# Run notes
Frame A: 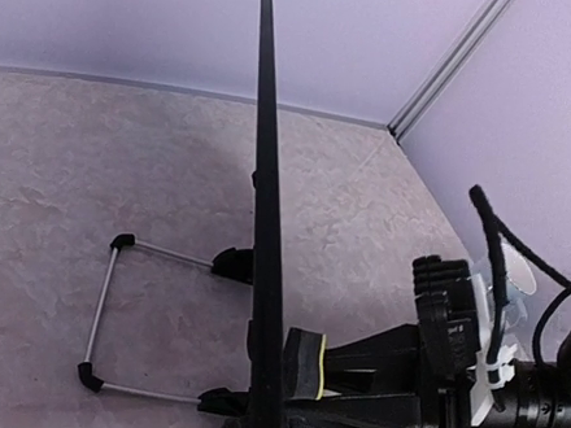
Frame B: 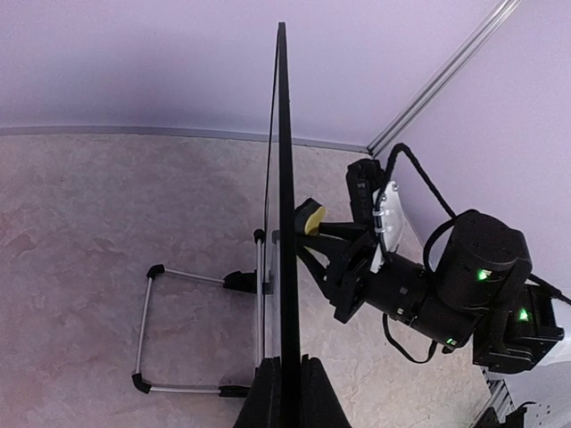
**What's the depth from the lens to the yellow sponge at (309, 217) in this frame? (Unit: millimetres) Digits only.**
314

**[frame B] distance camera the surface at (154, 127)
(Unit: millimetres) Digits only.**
519

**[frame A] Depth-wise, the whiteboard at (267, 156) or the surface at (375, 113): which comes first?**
whiteboard at (267, 156)

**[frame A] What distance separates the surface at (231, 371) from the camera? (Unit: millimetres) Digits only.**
388

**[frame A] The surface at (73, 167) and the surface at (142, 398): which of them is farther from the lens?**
surface at (73, 167)

